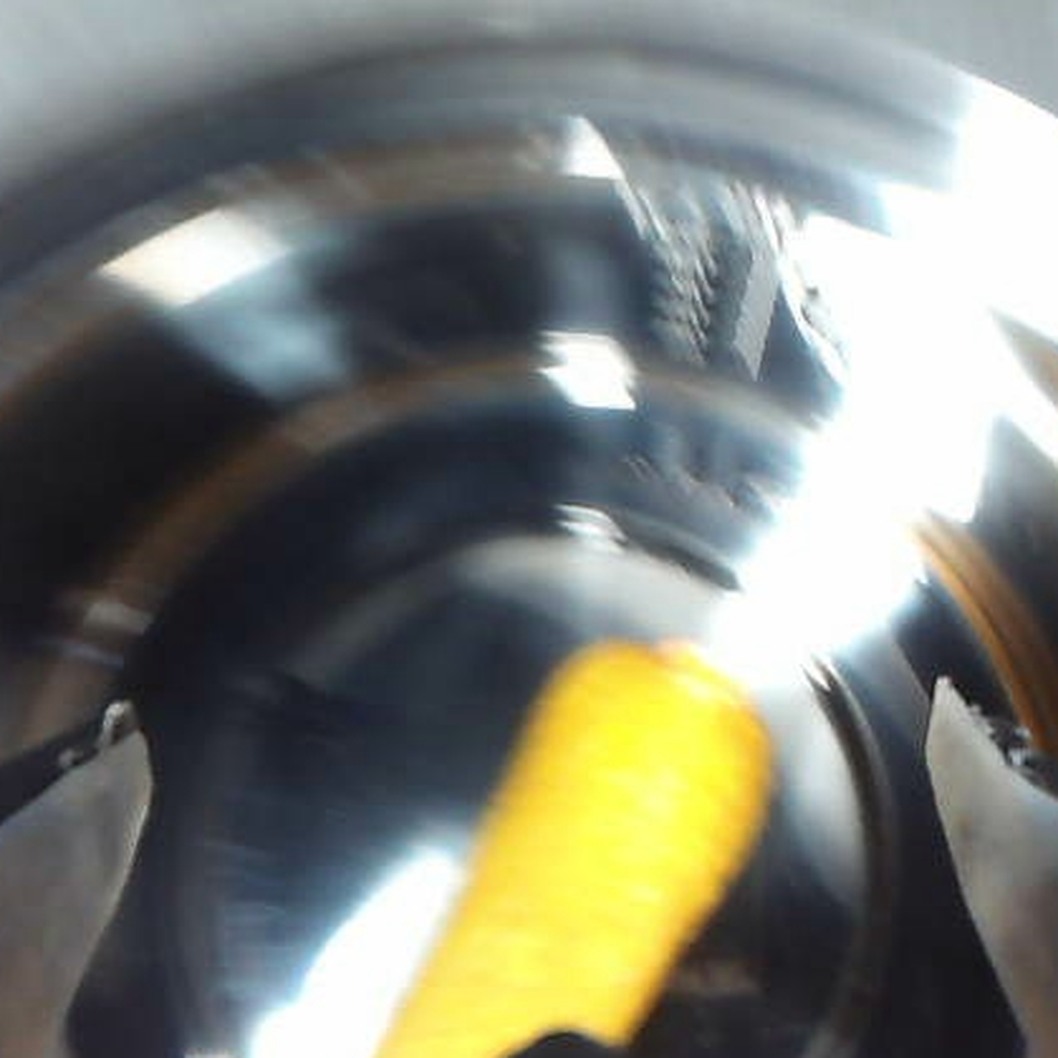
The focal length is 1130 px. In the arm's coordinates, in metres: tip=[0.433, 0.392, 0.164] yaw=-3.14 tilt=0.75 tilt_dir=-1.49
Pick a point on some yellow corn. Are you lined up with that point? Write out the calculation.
Yellow corn: pixel (592, 905)
Where the gripper would land, going straight down: (563, 796)
Gap right in the picture ≈ 0.004 m
Gap up in the picture ≈ -0.016 m
Picture right, in the arm's axes = (cos(yaw), sin(yaw)) = (cos(-3.14), sin(-3.14)) = (-1.000, -0.002)
Picture up, in the arm's axes = (-sin(yaw), cos(yaw)) = (0.002, -1.000)
Move = gap right × picture right + gap up × picture up = 0.004 × (-1.000, -0.002) + (-0.016) × (0.002, -1.000) = (-0.004, 0.016) m
Goal = tip + move = (0.433, 0.392) + (-0.004, 0.016) = (0.429, 0.408) m
Length of the move = √((-0.004)² + 0.016²) = 0.016 m
Lined up (within 0.02 m)? 0.016 < 0.02, so yes
